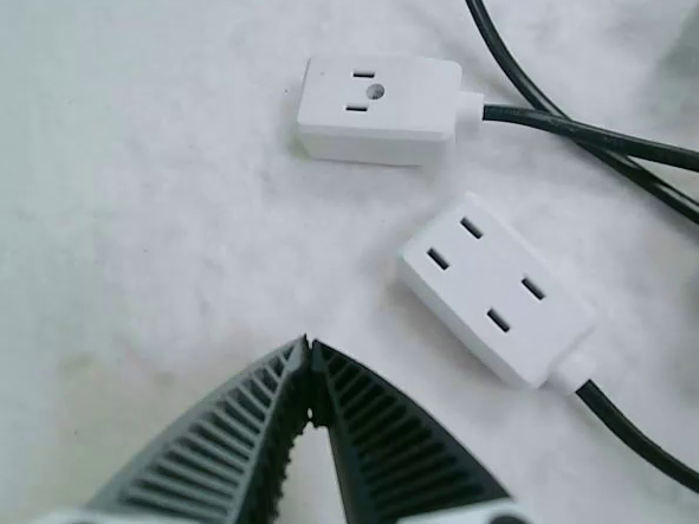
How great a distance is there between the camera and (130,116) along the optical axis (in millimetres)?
225

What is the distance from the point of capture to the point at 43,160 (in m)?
0.230

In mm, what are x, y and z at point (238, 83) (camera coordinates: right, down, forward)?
(-45, -72, 216)

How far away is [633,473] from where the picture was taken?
14.8cm

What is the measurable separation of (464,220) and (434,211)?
1.6cm

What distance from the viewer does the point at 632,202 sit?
16.9 cm

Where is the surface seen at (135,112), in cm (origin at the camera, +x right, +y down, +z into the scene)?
(-9.0, -6.3, 22.5)

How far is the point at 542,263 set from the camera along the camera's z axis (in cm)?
15.8

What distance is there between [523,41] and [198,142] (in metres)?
0.129

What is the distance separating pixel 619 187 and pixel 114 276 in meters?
0.181

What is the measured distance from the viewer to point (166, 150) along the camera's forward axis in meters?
0.215

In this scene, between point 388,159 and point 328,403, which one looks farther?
point 388,159

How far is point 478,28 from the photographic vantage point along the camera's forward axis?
19.3cm

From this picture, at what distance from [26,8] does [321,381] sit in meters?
0.261

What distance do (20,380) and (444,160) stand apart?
180 millimetres

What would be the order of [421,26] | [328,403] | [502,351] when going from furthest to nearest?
[421,26], [502,351], [328,403]

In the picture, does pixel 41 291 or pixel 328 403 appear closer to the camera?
pixel 328 403

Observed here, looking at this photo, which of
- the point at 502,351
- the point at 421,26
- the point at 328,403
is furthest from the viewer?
the point at 421,26

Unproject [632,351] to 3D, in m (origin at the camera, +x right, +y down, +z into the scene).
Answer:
(0.081, 0.026, 0.156)

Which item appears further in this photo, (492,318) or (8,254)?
(8,254)

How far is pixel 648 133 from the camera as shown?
0.572ft

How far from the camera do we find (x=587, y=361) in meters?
0.151

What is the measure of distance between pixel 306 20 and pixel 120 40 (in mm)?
89
